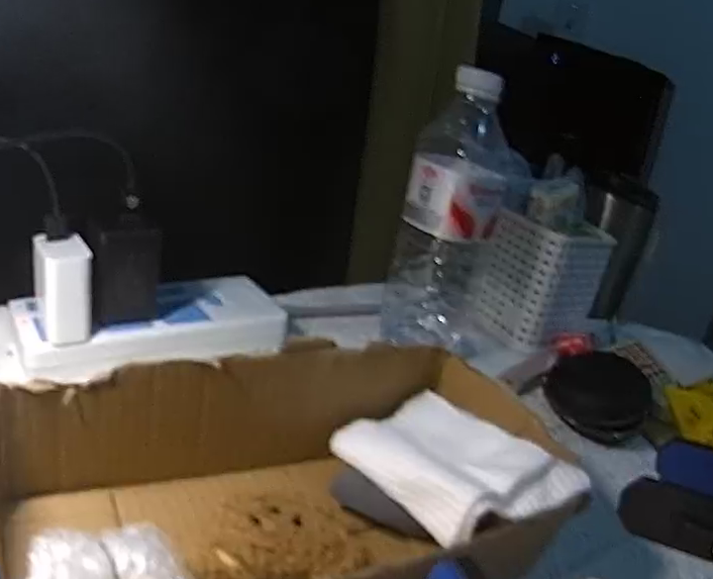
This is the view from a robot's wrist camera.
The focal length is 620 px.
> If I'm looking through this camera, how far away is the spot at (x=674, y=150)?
1918 mm
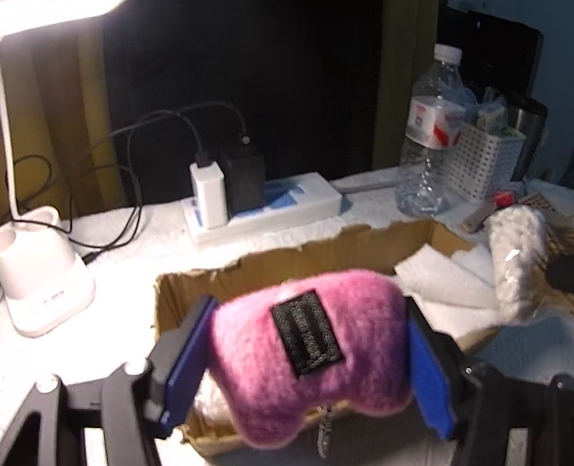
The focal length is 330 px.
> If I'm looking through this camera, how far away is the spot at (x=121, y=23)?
491 mm
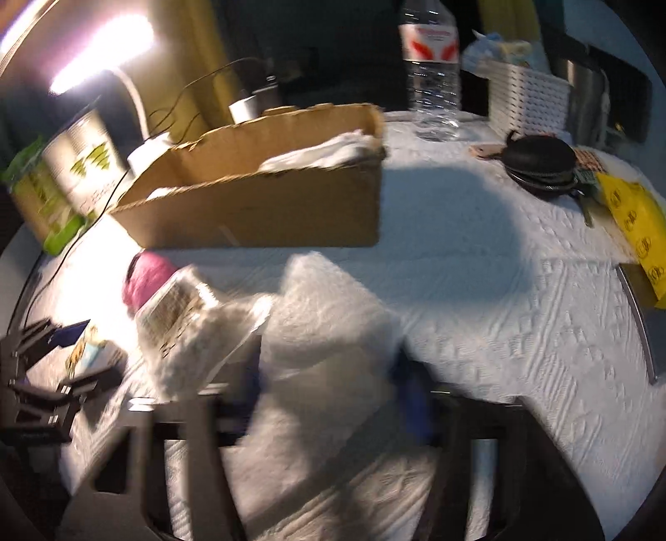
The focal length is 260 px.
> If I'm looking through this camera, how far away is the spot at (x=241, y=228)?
176 mm
